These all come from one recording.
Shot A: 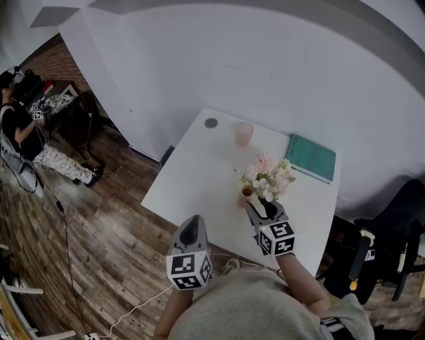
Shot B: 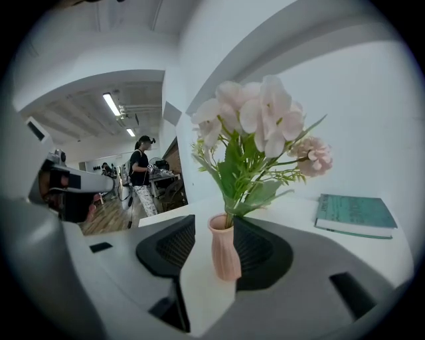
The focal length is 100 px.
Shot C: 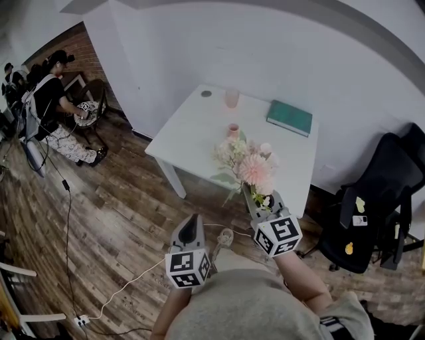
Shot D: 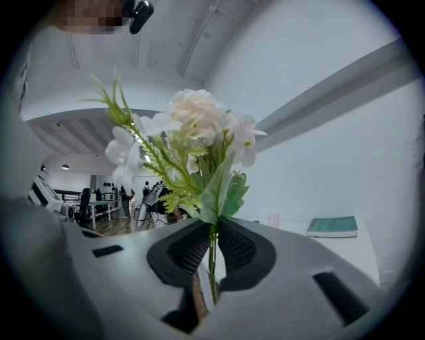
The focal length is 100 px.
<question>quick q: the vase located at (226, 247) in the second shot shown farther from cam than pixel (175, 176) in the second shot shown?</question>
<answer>no</answer>
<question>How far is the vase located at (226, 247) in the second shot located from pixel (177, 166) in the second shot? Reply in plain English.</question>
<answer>The real-world distance between the vase located at (226, 247) in the second shot and pixel (177, 166) in the second shot is approximately 2.56m.</answer>
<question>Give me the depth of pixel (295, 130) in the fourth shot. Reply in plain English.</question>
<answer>From where the picture was taken, pixel (295, 130) in the fourth shot is about 0.55m away.</answer>
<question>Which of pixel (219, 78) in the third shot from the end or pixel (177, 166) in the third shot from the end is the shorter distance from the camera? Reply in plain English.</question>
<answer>Of pixel (177, 166) in the third shot from the end and pixel (219, 78) in the third shot from the end, the one nearer the lens is pixel (219, 78) in the third shot from the end.</answer>
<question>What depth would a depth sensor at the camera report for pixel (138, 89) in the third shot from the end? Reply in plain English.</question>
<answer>From the lens, pixel (138, 89) in the third shot from the end is about 1.92m away.</answer>
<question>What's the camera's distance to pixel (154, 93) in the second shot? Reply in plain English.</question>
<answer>Measured from the camera, pixel (154, 93) in the second shot is 2.29m away.</answer>
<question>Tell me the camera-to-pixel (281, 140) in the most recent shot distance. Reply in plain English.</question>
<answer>From the lens, pixel (281, 140) in the most recent shot is about 0.65m away.</answer>
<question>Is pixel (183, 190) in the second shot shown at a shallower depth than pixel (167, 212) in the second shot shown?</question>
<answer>no</answer>
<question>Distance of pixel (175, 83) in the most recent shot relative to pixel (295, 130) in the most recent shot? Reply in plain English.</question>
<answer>The real-world distance between pixel (295, 130) in the most recent shot and pixel (175, 83) in the most recent shot is approximately 1.93m.</answer>
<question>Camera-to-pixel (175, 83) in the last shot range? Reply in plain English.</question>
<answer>In camera coordinates, pixel (175, 83) in the last shot has a depth of 1.41m.</answer>
